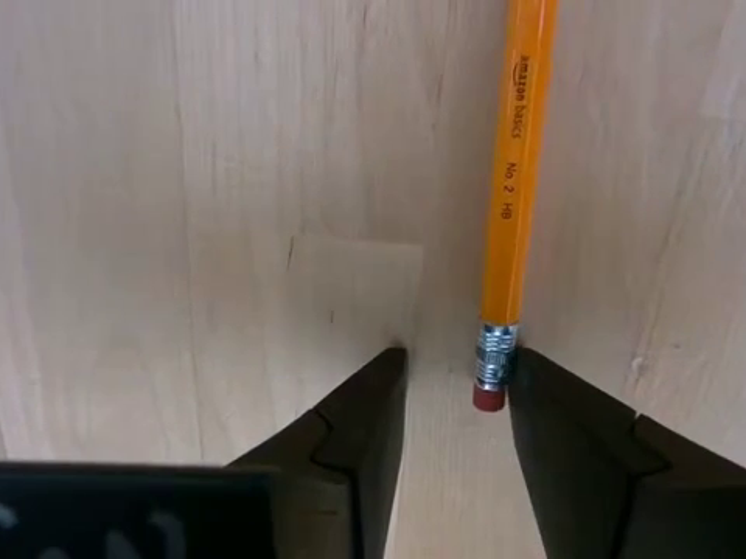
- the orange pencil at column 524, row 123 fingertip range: 2.2 inches.
